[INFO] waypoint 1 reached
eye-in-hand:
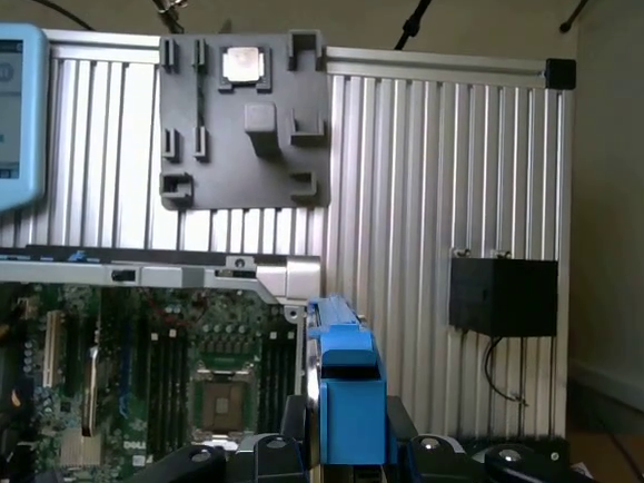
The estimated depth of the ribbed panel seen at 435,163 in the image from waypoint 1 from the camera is 22.2 inches.
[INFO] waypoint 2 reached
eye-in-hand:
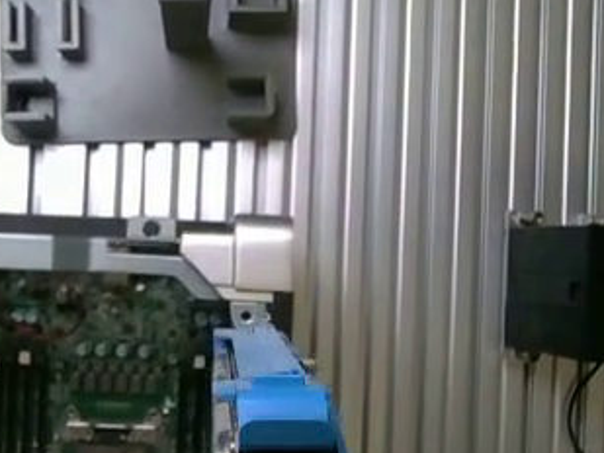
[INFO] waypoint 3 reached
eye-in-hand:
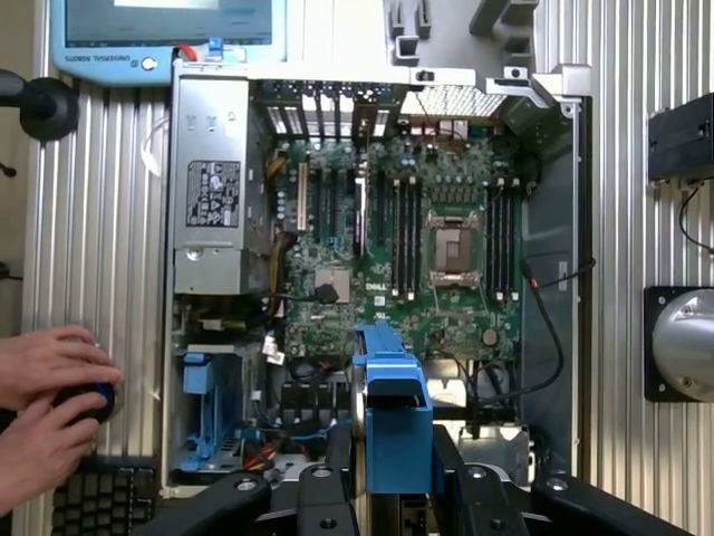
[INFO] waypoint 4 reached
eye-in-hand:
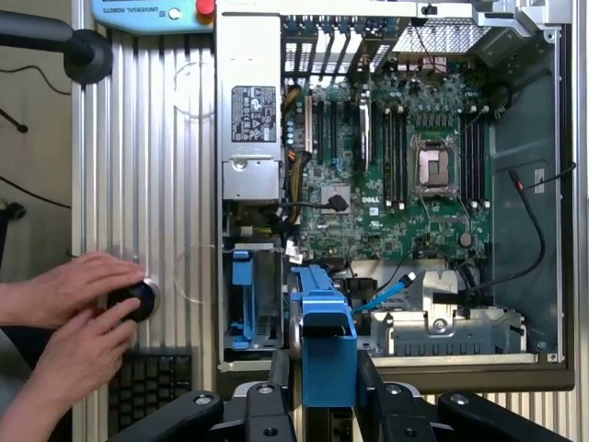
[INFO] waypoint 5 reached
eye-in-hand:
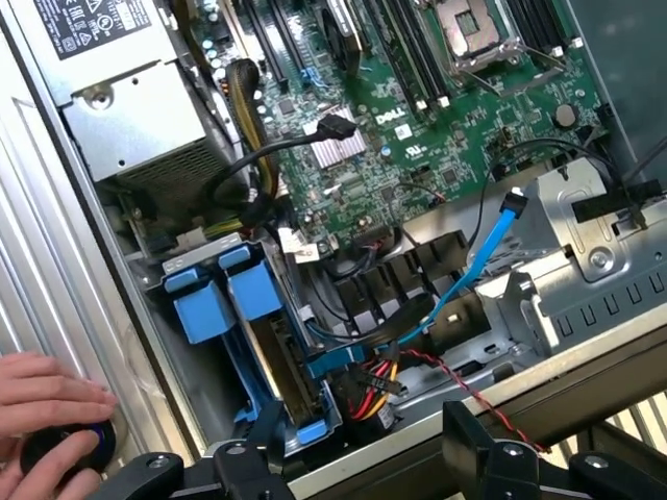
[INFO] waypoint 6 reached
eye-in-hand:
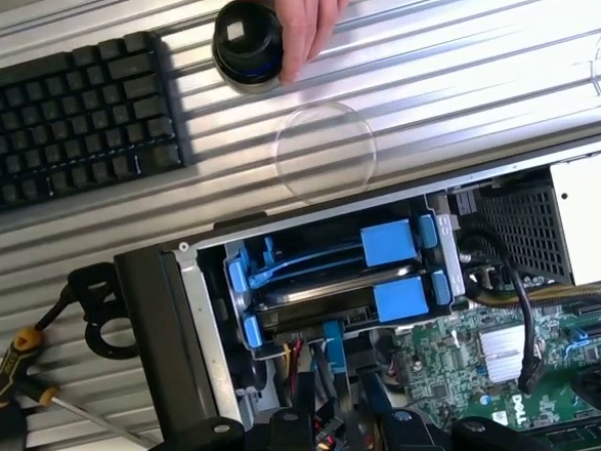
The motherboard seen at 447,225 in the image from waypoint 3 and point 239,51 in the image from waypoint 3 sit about 12.6 inches from each other.
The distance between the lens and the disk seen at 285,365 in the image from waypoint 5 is 9.1 inches.
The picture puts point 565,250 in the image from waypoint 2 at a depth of 19.5 inches.
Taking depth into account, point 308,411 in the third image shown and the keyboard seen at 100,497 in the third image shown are 11.8 inches apart.
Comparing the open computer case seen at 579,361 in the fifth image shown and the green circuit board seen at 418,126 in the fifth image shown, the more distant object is the green circuit board.
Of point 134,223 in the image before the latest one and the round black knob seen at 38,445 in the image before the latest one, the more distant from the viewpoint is the round black knob seen at 38,445 in the image before the latest one.
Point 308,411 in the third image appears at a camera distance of 19.4 inches.
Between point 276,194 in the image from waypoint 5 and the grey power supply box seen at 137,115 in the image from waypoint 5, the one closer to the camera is the grey power supply box seen at 137,115 in the image from waypoint 5.
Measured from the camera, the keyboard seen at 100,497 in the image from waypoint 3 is 21.4 inches away.
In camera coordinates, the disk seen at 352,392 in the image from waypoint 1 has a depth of 4.8 inches.
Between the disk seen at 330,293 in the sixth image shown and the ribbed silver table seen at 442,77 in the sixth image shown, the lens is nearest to the disk.
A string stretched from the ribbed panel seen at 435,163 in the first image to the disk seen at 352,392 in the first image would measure 19.1 inches.
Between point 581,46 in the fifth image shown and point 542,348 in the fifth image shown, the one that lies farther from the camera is point 581,46 in the fifth image shown.
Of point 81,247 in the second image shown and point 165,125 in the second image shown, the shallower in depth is point 81,247 in the second image shown.
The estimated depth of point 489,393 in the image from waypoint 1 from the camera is 22.0 inches.
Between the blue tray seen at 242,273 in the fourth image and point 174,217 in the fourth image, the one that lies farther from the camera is point 174,217 in the fourth image.
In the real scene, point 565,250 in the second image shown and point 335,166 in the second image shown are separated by 6.4 inches, point to point.
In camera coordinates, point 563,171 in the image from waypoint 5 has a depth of 11.6 inches.
